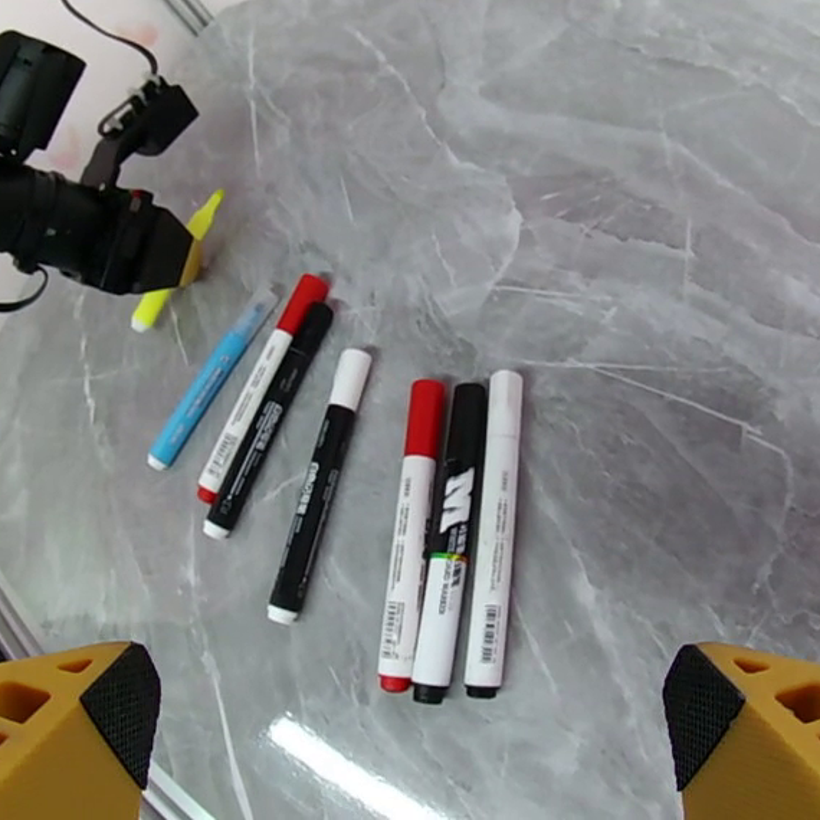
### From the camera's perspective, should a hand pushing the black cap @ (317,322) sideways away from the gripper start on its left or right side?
Right

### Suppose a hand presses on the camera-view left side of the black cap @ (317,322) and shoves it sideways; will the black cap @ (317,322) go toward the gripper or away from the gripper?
Toward the gripper

